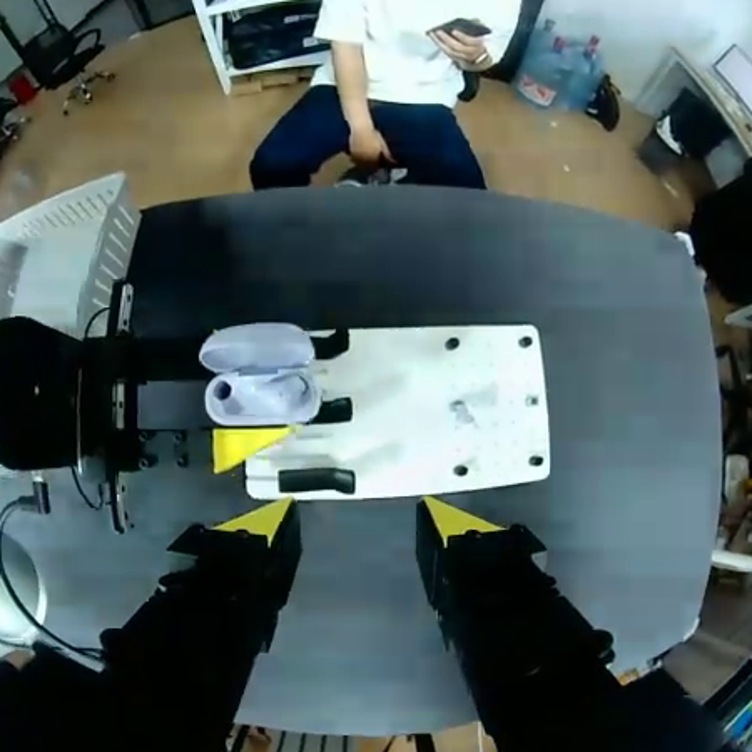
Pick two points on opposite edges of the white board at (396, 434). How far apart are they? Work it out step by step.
Physical size ≈ 15.6 cm
Endpoints: (394, 330), (398, 495)
Size in pixels = sqrt((398 - 394)^2 + (495 - 330)^2) = 165 px
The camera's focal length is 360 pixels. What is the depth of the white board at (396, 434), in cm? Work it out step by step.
Depth = focal length * physical size / size in pixels = 360 * 15.6 / 165 = 34.0 cm
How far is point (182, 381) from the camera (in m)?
0.157
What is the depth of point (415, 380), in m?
0.331
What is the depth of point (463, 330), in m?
0.341
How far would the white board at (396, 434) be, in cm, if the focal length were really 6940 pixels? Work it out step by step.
Depth = focal length * physical size / size in pixels = 6940 * 15.6 / 165 = 656.1 cm
